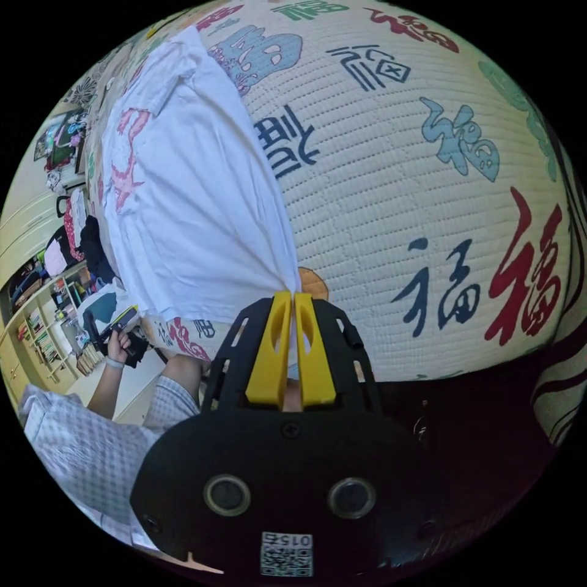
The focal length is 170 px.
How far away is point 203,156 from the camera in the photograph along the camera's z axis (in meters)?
0.132

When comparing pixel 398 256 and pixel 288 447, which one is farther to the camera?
pixel 398 256

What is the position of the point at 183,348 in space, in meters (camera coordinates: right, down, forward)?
(-0.320, 0.147, 0.422)

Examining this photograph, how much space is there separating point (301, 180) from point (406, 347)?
195 millimetres

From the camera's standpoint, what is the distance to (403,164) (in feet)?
0.293

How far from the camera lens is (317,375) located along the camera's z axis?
2.60 inches

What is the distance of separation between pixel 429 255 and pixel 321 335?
0.115 meters

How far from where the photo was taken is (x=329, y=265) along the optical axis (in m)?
0.150

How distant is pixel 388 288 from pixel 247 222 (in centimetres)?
14.7

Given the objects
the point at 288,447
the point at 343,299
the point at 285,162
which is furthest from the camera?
the point at 343,299

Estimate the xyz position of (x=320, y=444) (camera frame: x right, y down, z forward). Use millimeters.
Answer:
(8, 44, 40)

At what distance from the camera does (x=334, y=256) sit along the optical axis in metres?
0.144

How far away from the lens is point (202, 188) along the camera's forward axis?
152mm

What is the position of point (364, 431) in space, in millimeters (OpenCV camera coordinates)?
(23, 43, 42)

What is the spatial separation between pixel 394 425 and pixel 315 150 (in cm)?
17.4

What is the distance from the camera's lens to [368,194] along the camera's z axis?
0.366 feet

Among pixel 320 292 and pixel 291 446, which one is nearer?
pixel 291 446

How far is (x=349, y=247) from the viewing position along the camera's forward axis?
0.445 feet

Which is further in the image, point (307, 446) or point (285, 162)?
point (285, 162)

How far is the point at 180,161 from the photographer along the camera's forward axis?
14.1 centimetres

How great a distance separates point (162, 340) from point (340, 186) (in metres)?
0.647

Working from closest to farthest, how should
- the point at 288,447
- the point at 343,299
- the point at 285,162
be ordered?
the point at 288,447
the point at 285,162
the point at 343,299

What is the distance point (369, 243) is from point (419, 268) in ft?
0.160
